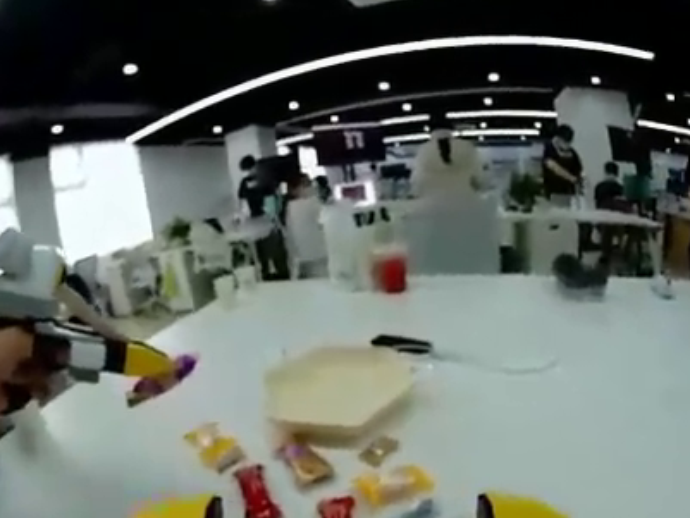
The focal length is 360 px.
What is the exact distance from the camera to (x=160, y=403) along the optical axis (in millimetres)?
522

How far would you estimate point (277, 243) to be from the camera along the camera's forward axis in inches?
169.22

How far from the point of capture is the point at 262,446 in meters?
0.395

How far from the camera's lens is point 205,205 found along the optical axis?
5.863 meters

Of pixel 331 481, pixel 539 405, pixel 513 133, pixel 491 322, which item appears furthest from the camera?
pixel 513 133

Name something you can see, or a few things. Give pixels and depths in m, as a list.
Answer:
- round white table [656,419]: 0.298 m
- yellow packet [209,448]: 0.379 m

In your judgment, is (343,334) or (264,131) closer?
(343,334)

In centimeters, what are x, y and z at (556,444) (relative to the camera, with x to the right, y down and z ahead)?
(23.7, 19.5, 31.5)

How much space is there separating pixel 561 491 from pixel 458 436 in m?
0.142

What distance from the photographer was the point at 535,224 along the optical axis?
8.276 feet

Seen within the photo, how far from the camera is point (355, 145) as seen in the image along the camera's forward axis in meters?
3.046

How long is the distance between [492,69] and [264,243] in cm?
419.3

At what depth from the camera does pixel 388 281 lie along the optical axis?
951 mm

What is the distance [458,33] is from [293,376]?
153.31 inches

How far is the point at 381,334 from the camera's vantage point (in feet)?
2.287

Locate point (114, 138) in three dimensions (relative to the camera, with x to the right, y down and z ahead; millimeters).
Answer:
(-3510, -2046, 4637)

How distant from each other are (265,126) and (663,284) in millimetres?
6112

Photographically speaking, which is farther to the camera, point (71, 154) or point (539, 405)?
point (71, 154)
